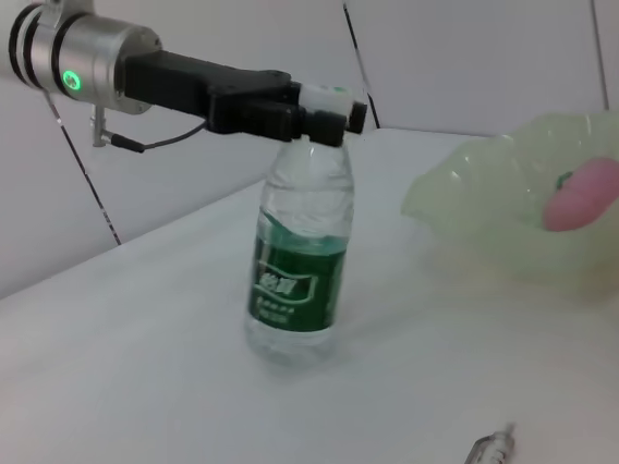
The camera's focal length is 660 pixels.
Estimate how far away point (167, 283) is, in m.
0.674
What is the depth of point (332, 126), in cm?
37.8
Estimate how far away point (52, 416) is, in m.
0.500
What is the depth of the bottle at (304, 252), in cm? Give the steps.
Physical size ≈ 5.5 cm
Edges: (256, 245), (343, 258)
Size in the image = √((343 − 256)² + (258 − 245)²) = 88 px
Depth = focal length × physical size ÷ size in the image = 660 × 5.5 ÷ 88 = 41.2 cm
